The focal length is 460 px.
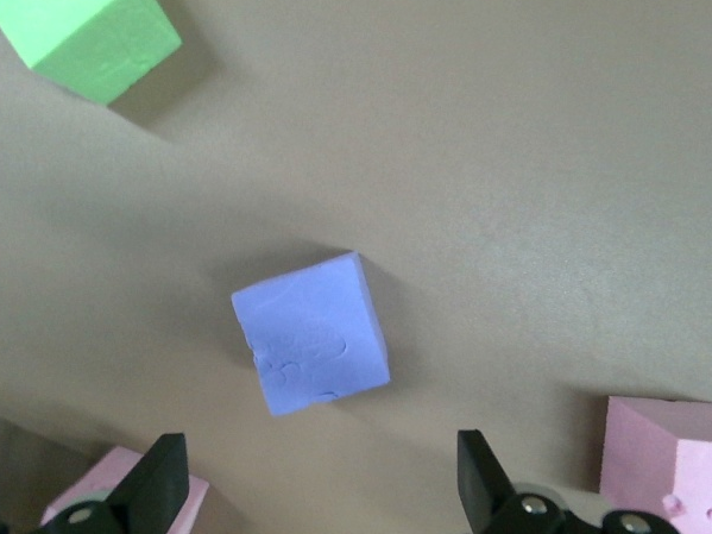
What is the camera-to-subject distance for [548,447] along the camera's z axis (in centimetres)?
26.3

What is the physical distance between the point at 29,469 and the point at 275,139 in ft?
0.827

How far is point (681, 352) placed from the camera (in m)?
0.257

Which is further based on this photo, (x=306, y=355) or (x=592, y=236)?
(x=592, y=236)

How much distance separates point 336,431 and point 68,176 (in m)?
0.218

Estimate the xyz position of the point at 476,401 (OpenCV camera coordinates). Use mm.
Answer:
(69, 78, 265)

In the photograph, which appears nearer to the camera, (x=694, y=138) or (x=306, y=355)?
(x=306, y=355)

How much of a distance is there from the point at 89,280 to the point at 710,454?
331mm

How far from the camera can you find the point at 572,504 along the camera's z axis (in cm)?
26.3

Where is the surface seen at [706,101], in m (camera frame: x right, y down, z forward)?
(0.191, -0.090, 0.250)

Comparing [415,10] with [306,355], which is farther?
[415,10]

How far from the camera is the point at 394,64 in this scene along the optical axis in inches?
10.07

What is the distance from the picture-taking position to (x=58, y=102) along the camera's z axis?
26.5 centimetres

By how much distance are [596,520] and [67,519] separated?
0.900 feet

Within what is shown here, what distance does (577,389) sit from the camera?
0.261 metres

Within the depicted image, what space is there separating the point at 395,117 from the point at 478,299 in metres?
0.113

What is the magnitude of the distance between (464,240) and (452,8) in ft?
0.420

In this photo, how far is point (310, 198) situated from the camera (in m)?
0.262

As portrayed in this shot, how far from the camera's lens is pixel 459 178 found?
10.17 inches

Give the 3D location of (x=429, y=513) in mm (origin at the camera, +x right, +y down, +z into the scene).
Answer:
(44, 146, 271)

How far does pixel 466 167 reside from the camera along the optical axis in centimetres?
25.8
